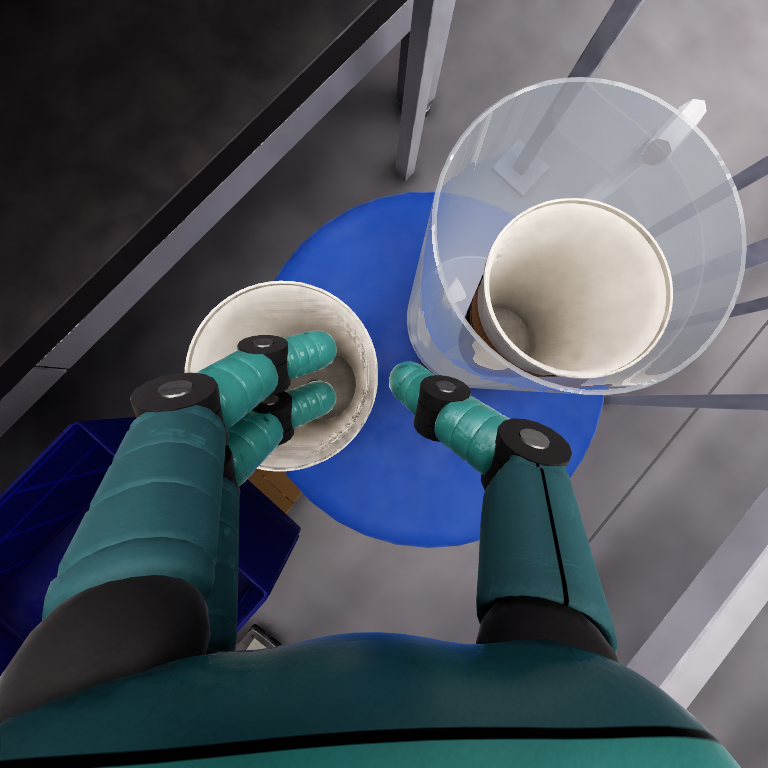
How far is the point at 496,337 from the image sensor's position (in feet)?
0.501

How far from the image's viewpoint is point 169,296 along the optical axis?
0.799m

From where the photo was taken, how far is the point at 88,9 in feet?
1.040

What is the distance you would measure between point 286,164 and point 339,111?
0.718 feet

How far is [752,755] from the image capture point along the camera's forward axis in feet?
2.674

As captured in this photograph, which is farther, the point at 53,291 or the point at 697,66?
the point at 697,66

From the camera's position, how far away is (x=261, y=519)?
0.415m

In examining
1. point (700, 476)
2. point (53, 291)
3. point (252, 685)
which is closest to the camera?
point (252, 685)

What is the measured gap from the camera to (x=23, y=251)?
0.303m

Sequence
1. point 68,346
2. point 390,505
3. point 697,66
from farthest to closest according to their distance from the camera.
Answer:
1. point 697,66
2. point 68,346
3. point 390,505

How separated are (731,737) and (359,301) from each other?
1.540 metres

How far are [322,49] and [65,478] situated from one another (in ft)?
1.947

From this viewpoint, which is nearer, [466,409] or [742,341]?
[466,409]

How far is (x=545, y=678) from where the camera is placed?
0.032 m

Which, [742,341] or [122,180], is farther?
[742,341]

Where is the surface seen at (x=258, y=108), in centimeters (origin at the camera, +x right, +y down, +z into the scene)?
(-13.6, -29.9, 32.1)

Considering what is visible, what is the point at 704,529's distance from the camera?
83.7cm

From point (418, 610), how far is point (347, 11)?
1.131m

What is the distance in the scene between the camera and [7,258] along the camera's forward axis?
302 millimetres

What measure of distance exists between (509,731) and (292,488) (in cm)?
73.3

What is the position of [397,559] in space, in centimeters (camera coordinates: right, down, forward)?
(3.6, 47.3, 79.5)

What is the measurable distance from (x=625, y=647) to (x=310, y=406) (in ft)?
3.986

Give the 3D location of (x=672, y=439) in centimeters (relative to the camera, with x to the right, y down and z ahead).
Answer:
(82.6, 15.9, 84.5)
